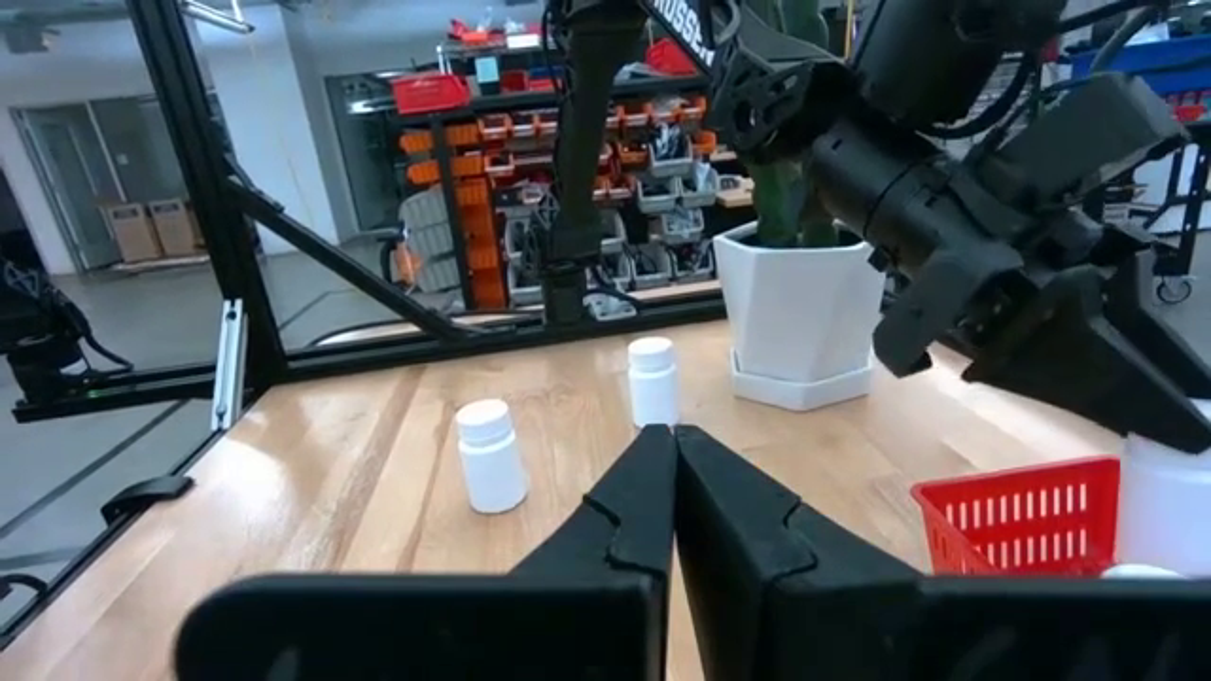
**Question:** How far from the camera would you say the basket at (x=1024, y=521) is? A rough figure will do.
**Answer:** That's 12 in.

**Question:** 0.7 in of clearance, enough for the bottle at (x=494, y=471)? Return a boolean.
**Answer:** false

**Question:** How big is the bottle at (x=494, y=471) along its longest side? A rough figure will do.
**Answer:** Roughly 3 in at its longest.

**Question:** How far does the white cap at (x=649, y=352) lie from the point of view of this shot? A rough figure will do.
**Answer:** Its depth is about 19 in.

